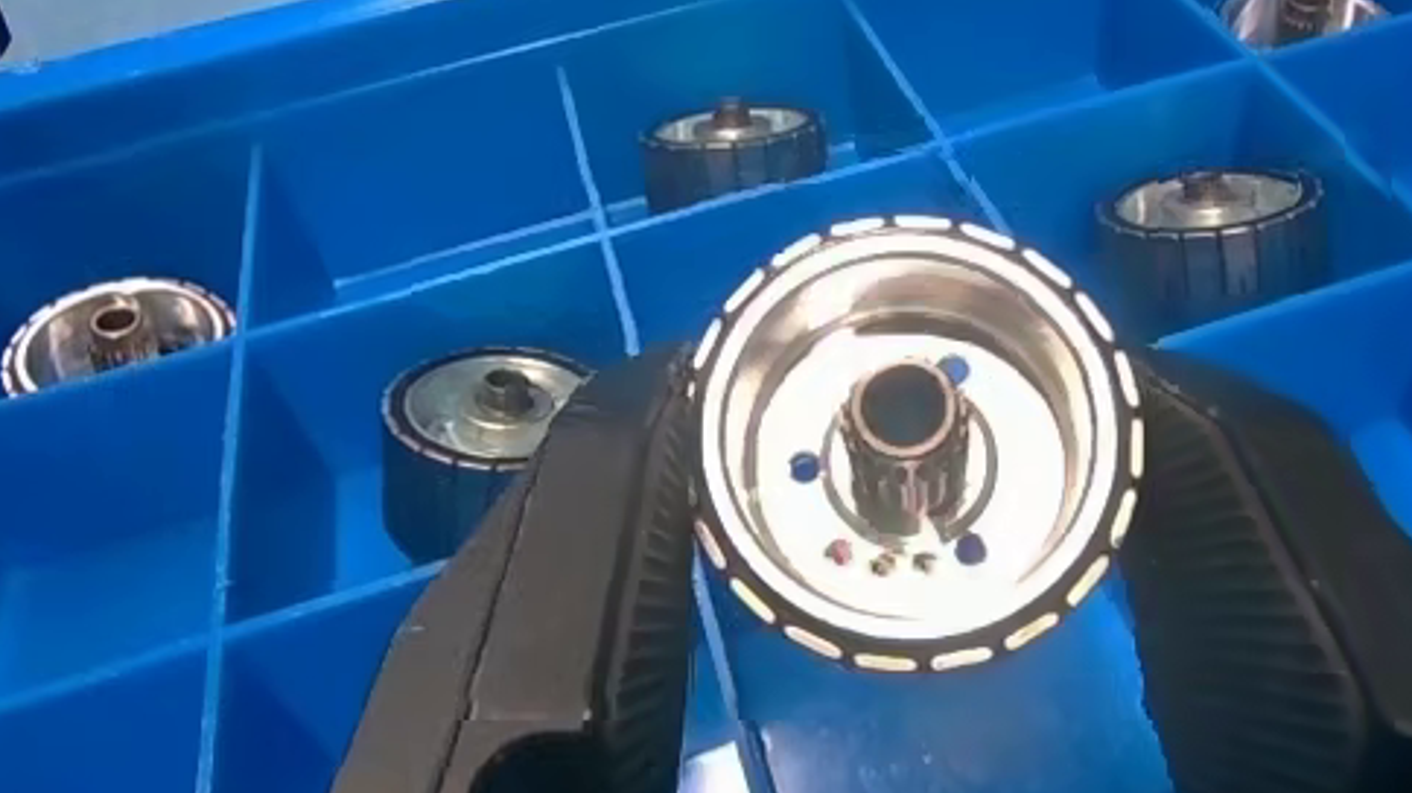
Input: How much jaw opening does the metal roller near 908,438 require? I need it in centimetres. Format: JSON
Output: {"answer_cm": 3.3}
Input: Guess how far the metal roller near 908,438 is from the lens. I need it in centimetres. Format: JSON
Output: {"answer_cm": 8.7}
